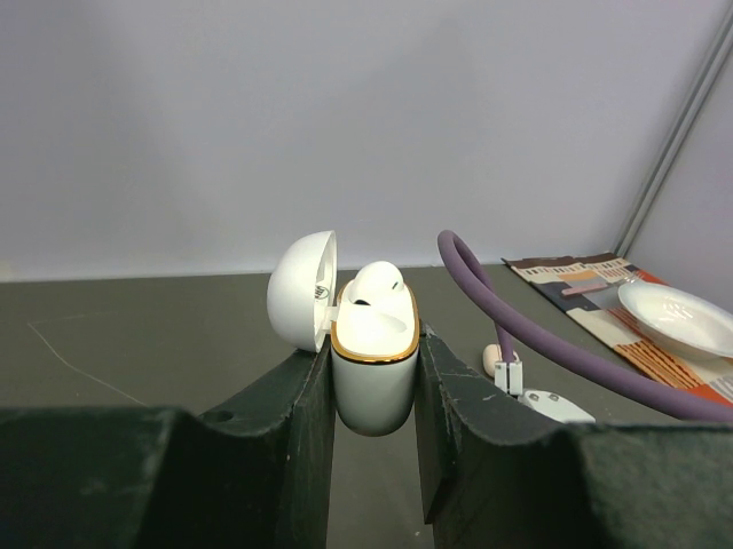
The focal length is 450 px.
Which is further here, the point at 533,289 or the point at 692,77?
the point at 692,77

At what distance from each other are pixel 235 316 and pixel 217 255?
139mm

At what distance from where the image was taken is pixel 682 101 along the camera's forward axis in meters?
0.855

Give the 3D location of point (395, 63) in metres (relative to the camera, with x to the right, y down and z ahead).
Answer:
(0.032, -0.293, 0.614)

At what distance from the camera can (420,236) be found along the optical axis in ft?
2.556

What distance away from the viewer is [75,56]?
1.570ft

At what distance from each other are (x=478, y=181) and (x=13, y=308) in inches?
26.56

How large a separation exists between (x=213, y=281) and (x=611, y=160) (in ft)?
2.504

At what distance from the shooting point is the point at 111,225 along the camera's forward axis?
579 mm

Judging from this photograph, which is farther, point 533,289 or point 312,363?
point 533,289

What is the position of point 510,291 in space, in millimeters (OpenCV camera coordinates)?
(233, 27, 755)

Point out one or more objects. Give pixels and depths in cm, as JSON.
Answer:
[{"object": "open charging case", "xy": [375, 383], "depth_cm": 10.8}, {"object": "seated earbud", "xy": [375, 286], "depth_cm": 13.1}]

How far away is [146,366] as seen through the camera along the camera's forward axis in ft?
1.503

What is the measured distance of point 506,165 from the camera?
2.541 feet

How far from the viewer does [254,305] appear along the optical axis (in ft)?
1.921

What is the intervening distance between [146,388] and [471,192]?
1.898 ft

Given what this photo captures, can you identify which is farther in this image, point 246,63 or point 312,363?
point 246,63

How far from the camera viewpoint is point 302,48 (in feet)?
1.838
